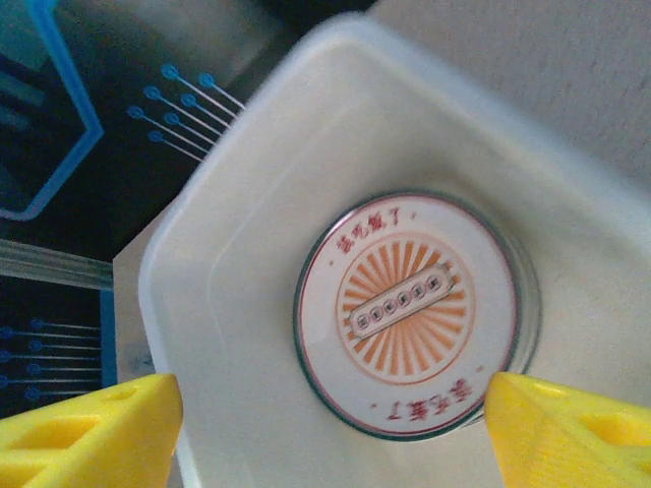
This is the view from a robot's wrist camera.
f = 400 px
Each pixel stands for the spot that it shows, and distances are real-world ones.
Q1. How far is pixel (182, 40) to pixel (370, 450)? A rough figure will do.
A1. 46 centimetres

Q2. How far do you reckon pixel (141, 41) is from pixel (513, 243)? A rough figure will do.
A2. 43 centimetres

Q3. How far is pixel (182, 40) beyond pixel (513, 243) as seen from the camera? A rough figure will do.
A3. 18 centimetres

Q4. How far is pixel (141, 41) from me, looking through this camera? A rough figure will do.
A4. 43 centimetres

Q5. camera to pixel (370, 450) distance pls
A rough figure will do.
A5. 33 centimetres

Q6. Verify: pixel (378, 164) has smaller depth from the camera than pixel (194, 22). True or false?
A6. true

Q7. How far off is pixel (259, 267) from whoever took this picture? A rough figure will do.
A7. 33 centimetres

